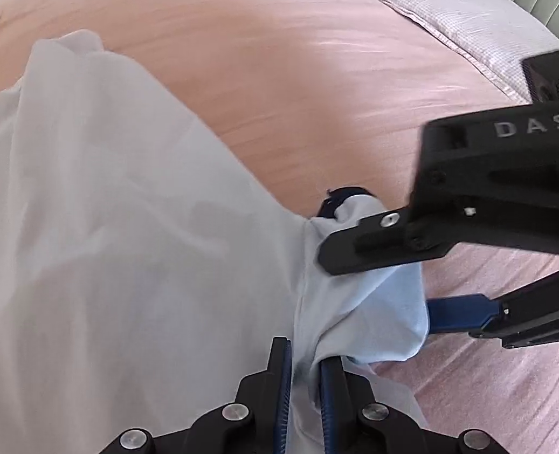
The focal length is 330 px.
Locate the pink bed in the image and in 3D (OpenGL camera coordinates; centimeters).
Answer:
(254,54), at (-2.6, 16.6, -28.8)

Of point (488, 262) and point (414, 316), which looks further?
point (488, 262)

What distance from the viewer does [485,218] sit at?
0.083m

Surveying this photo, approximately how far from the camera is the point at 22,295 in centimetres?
11.9

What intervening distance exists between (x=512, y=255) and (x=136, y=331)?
241 mm

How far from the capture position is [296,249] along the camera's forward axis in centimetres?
15.3

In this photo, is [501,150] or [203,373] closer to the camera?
[501,150]

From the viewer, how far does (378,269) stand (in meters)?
0.124

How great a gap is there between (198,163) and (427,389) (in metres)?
0.173

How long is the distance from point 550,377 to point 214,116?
298 mm

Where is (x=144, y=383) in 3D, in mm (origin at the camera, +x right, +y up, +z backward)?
(-56, -61, -115)

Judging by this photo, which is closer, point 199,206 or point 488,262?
point 199,206

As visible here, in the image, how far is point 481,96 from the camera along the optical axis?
332 mm

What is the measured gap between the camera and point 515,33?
40.0cm

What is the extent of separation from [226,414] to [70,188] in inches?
5.73

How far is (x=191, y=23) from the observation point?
1.043 ft

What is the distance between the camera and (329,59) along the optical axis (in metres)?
0.301

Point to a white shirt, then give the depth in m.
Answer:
(82, 237), 0.141 m

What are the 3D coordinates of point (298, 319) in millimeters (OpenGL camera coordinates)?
(8, -37, -128)
